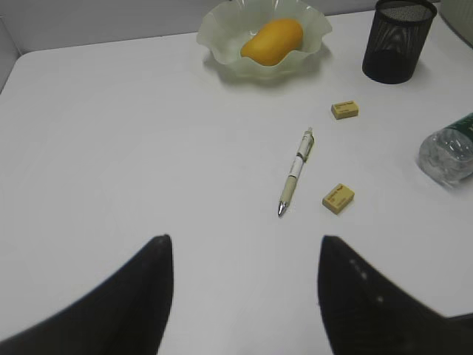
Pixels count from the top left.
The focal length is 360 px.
Which sideways direction, as seen in the image, moves the gripper toward the eraser at (335, 201)?
right

Toward which side of the frame must the bottle at (446, 151) be moved to get to the eraser at (335, 201)? Say left or right.
left

If the pen at (307, 140) stays put, must the gripper move to the right to align with it? (yes/no)
yes

gripper goes 20 centimetres forward, fingertips past the pen at (307, 140)? (yes/no)
no

with the eraser at (335, 201) as reference, is the pen at (307, 140) up or down in the image
up

